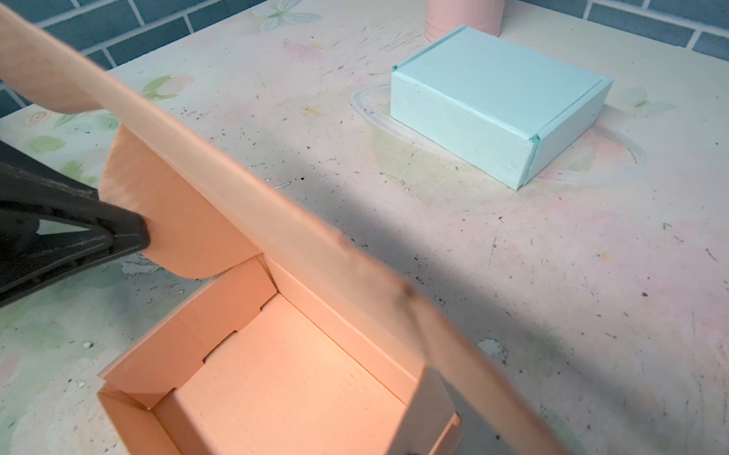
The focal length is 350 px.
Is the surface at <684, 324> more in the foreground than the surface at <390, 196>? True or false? True.
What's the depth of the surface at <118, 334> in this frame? Roughly 0.241 meters.
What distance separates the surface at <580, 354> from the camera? Roughly 0.196 meters.
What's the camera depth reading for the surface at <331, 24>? Roughly 0.521 meters.
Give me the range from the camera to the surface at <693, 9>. Roughly 0.403 meters.
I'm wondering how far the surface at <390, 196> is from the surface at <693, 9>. Roughly 0.406 meters.
